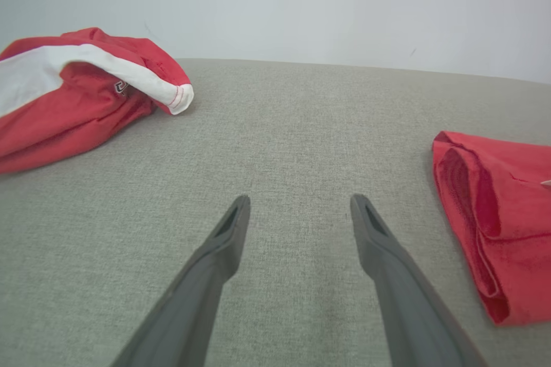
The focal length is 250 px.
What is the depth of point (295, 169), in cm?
20.8
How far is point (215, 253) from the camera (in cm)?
7.9
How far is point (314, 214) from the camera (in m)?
0.182
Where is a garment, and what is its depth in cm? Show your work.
Position in the image: (68, 85)
Edges: (50, 37), (87, 150)
Span in pixels = √((87 - 50)² + (150 - 37)²) = 119 px
True span ≈ 9.9 cm
Distance = focal length × true span / span in pixels = 250 × 9.9 / 119 = 20.8 cm
